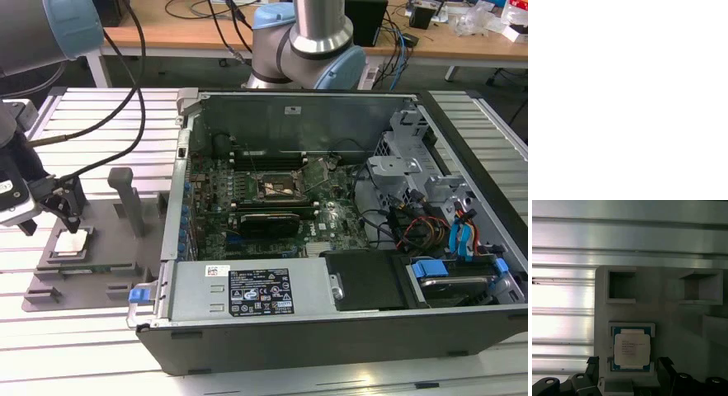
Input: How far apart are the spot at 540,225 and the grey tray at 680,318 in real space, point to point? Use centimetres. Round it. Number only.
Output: 22
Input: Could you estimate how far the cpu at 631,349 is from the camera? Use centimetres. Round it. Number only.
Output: 19
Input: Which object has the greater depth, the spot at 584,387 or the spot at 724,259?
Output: spot at 724,259
